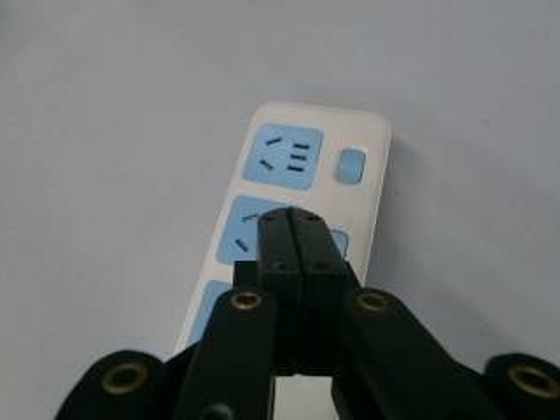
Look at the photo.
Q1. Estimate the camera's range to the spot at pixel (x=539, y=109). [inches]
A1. 8.3 in

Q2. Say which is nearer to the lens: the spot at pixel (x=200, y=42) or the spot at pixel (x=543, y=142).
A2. the spot at pixel (x=543, y=142)

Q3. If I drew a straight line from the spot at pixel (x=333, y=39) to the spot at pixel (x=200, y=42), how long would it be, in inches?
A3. 3.6 in

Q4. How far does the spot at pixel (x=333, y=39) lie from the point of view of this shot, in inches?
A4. 9.8 in

